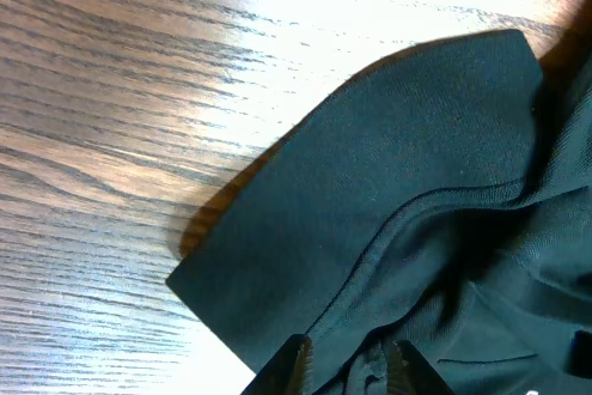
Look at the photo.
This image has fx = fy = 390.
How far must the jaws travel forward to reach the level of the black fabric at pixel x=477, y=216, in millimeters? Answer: Approx. 72 millimeters
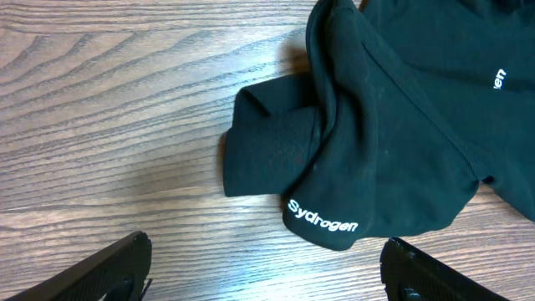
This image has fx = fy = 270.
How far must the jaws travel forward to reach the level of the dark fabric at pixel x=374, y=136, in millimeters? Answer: Approx. 73 millimeters
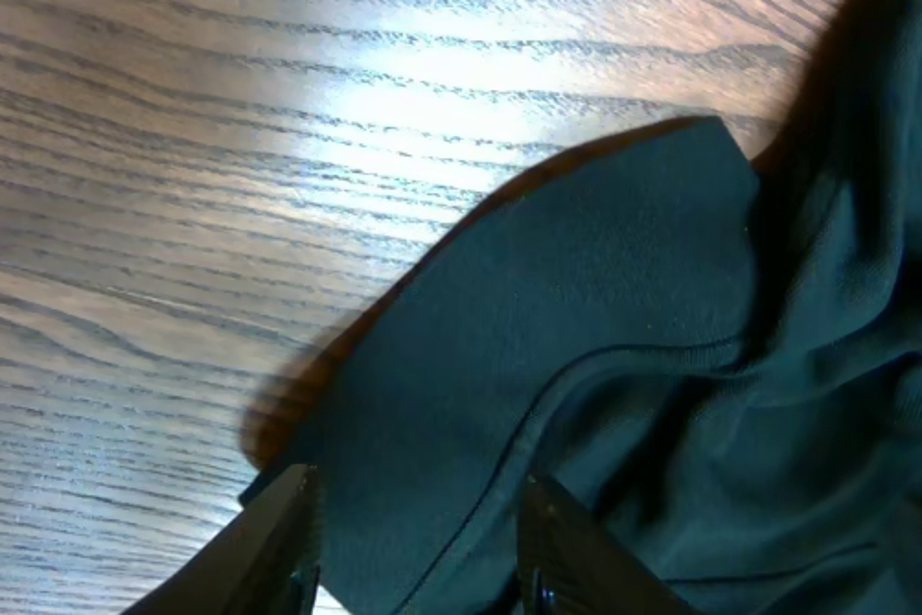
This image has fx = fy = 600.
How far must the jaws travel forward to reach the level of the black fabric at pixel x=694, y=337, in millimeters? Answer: Approx. 80 millimeters
